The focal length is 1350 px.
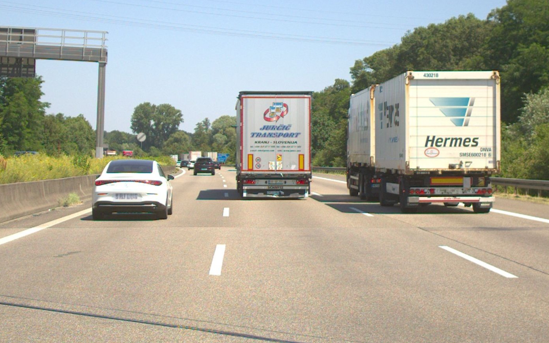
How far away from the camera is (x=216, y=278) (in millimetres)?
16310

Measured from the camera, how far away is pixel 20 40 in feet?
245

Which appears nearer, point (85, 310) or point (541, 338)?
point (541, 338)

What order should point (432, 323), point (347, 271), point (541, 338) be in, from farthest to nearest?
point (347, 271), point (432, 323), point (541, 338)

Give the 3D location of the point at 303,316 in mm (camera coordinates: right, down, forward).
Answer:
(275, 1353, 12653)

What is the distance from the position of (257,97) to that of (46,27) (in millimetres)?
31984

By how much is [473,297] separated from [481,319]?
189 cm

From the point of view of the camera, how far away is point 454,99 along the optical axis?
3503cm

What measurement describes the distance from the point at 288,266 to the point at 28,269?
11.4 ft

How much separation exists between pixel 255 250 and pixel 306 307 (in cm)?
791

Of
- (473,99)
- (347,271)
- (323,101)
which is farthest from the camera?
(323,101)

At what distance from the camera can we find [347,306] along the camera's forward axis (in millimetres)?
13533

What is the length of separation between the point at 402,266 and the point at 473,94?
17.2 meters

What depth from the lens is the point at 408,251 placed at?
69.1 feet

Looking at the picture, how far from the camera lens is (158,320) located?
12174 mm

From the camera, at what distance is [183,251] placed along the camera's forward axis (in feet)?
67.1

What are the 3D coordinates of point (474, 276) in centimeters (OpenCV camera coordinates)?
(251, 131, 1695)

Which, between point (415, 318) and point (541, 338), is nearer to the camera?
point (541, 338)

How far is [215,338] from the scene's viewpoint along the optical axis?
1104 centimetres

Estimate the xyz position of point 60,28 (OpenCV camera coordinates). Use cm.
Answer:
(-1202, -796, 7519)

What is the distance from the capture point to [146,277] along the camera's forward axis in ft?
53.7

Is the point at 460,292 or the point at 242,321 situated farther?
the point at 460,292

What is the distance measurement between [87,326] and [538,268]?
8.45 m
